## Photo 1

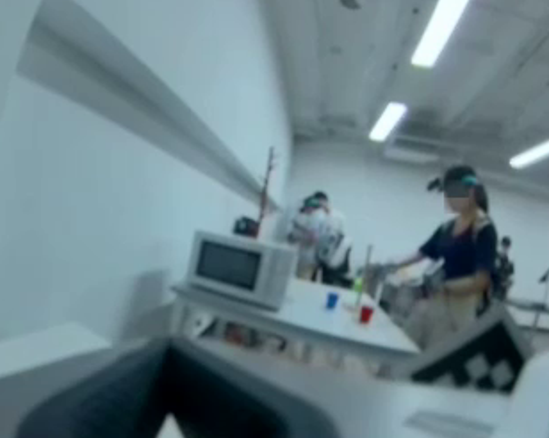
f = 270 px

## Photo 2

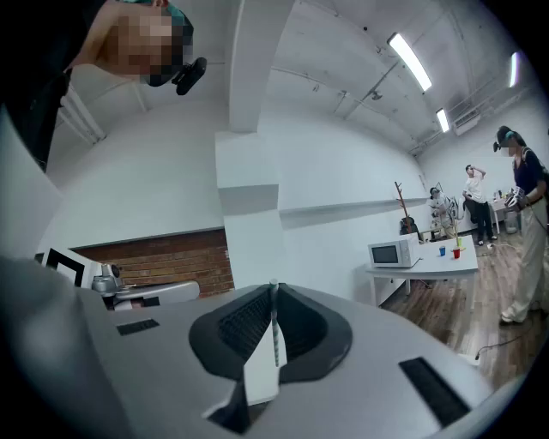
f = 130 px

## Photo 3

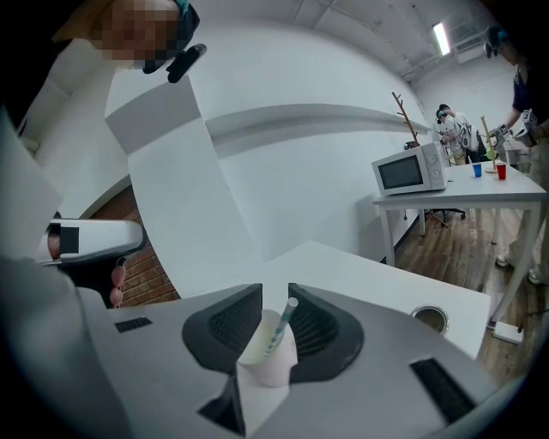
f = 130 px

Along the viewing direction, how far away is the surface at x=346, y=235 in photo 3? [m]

0.87 meters

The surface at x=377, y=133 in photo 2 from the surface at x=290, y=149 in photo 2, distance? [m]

2.66 meters

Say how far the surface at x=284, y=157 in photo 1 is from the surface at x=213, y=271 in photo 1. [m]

3.44 meters

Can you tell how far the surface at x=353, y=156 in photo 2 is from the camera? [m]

1.49 meters

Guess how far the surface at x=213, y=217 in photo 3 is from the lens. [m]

0.47 meters

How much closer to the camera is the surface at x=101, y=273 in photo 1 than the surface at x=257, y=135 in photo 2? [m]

0.15 meters

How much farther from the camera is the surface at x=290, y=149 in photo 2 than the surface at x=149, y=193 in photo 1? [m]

0.20 meters

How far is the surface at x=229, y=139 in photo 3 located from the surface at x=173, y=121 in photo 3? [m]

0.31 meters

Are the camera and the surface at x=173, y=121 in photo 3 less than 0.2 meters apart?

no

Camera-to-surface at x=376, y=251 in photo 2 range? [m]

1.04 meters

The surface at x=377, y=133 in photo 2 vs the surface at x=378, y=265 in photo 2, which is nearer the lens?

the surface at x=378, y=265 in photo 2

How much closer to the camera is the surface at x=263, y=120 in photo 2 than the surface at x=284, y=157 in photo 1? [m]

3.08 meters

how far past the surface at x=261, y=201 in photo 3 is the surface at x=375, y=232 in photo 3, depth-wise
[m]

0.28 meters

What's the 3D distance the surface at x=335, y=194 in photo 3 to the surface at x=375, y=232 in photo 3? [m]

0.57 meters

